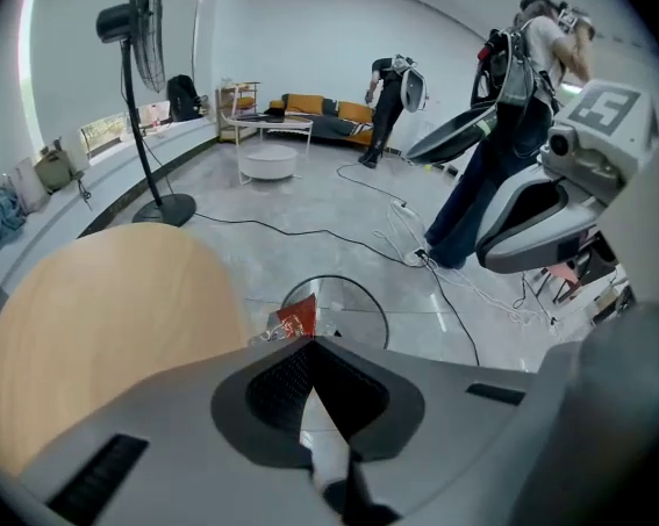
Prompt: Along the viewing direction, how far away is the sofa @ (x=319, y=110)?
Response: 203.5 cm

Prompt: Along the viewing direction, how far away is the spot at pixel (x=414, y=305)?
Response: 75.3 cm

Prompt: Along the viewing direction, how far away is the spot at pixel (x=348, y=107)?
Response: 206.9 cm

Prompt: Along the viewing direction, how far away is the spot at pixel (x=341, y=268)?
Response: 80.0 cm

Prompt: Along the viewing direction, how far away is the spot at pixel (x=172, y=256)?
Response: 15.6 cm

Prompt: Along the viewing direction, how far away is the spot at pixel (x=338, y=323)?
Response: 62.9 cm

